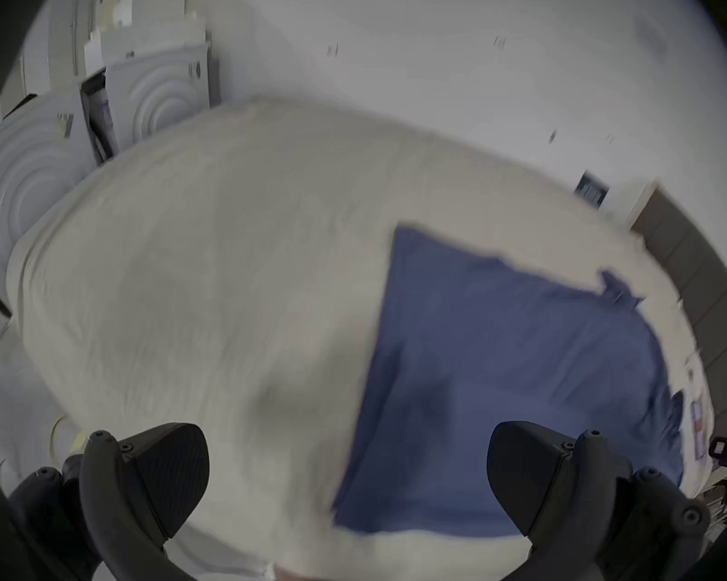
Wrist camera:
Estimate the camera's range to point [511, 306].
(A) 9.6 cm (B) 5.3 cm (C) 17.2 cm (D) 31.0 cm
Answer:
(D) 31.0 cm
Along the viewing direction, how far away is point [411, 113]?
(A) 146.9 cm (B) 90.7 cm (C) 237.7 cm (D) 384.9 cm
Answer:
(B) 90.7 cm
Out of point [300, 104] and point [317, 116], which one is the farther away?
(A) point [317, 116] (B) point [300, 104]
Answer:
(B) point [300, 104]
What's the camera's distance to point [216, 99]?
(A) 47.4 cm (B) 96.1 cm
Answer:
(B) 96.1 cm
How far is point [216, 99] away from point [194, 292]?
(A) 193.1 cm (B) 137.1 cm (C) 271.8 cm
Answer:
(B) 137.1 cm
